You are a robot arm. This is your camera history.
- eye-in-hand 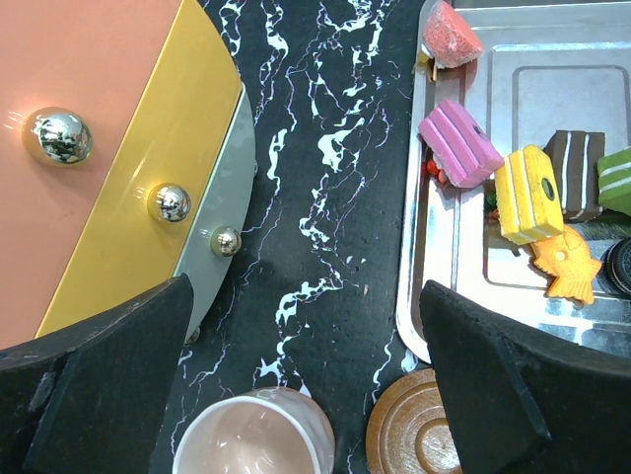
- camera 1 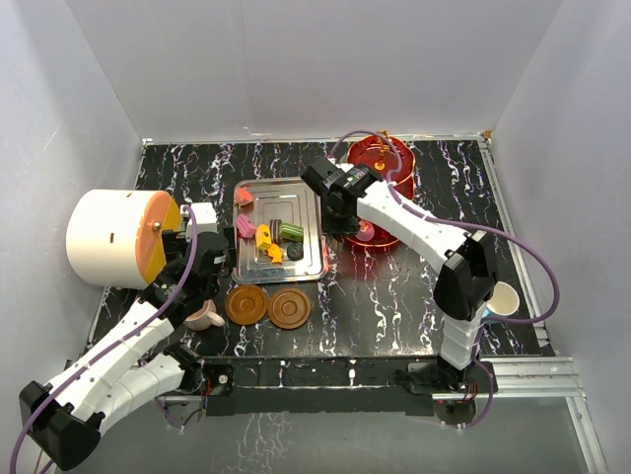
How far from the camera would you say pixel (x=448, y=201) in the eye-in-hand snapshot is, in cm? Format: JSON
{"result_cm": 32.0}

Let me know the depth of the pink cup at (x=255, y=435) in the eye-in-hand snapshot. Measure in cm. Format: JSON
{"result_cm": 29.4}

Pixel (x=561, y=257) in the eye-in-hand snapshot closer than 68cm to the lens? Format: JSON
{"result": true}

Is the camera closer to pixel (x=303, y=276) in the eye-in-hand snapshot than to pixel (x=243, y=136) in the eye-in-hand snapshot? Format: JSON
{"result": false}

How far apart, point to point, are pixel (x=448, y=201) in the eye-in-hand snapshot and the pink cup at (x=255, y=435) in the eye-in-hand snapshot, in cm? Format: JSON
{"result_cm": 24.1}

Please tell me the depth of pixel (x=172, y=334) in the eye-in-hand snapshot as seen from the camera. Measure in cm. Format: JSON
{"result_cm": 13.1}

